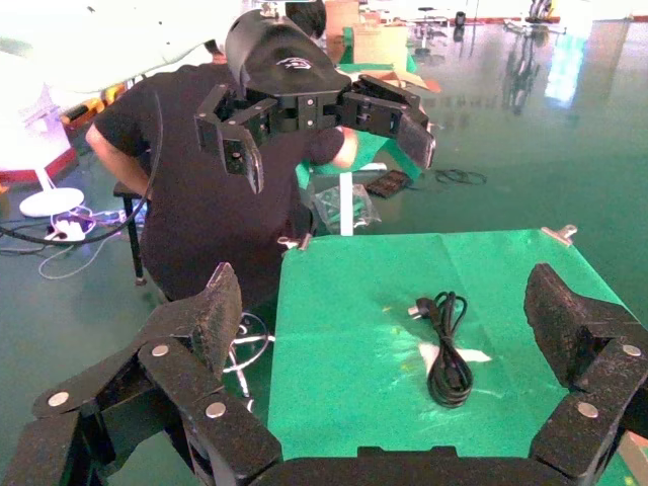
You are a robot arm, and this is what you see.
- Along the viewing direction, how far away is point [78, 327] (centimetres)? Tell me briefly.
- From the lens, point [78, 327] is about 174.9 cm away.
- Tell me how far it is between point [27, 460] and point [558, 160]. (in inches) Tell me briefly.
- Measured in 3D, the distance from point [27, 460] to point [558, 160] is 113.1 in.
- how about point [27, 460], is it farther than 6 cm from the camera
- yes
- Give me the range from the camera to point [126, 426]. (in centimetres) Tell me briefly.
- Point [126, 426] is at a depth of 9.6 cm.
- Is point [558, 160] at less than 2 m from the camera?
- no
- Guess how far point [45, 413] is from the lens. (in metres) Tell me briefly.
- Measured from the camera, point [45, 413] is 0.086 m away.
